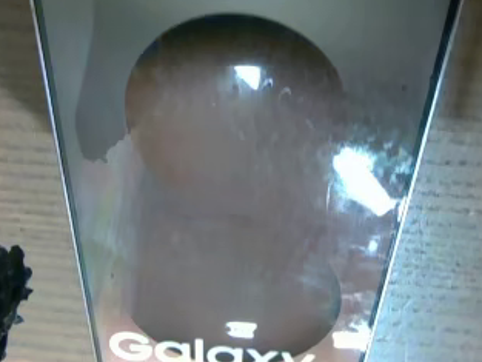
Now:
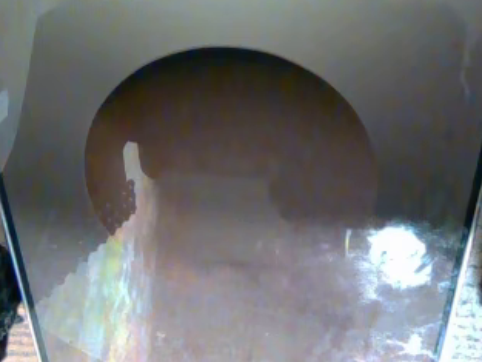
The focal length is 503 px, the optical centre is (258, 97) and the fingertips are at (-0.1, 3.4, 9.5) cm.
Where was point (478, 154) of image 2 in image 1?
[424, 100]
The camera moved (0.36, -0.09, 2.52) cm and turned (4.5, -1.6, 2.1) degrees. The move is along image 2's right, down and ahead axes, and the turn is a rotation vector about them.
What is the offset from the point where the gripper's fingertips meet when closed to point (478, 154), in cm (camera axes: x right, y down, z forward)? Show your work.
In image 1: (424, 100)
Lens distortion: small
Without the rotation = (424, 100) rotated by (-4.5, 1.6, -2.1) degrees = (441, 133)
Parallax in x = 441 − 478 = -37 px
Pixels from centre = 441 − 258 = 183 px
Depth = (focal length × move right − pixels from centre × move ahead) ÷ parallax = (503 × 0.36 − 183 × 2.52) ÷ (-37) = (181.08 − 461.16) ÷ (-37) = -280.08 ÷ (-37) = 7.6 cm
Right of the camera = (x − centre x) × depth ÷ focal length = (478 − 258) × 7.6 ÷ 503 = 3.3 cm
Down from the camera = (y − centre y) × depth ÷ focal length = (154 − 97) × 7.6 ÷ 503 = 0.9 cm
From the fingertips = (right, down, depth) − fingertips = (3.3, 0.9, 7.6) − (-0.1, 3.4, 9.5) = (3.4, -2.5, -1.9) cm
Between the fingers? no
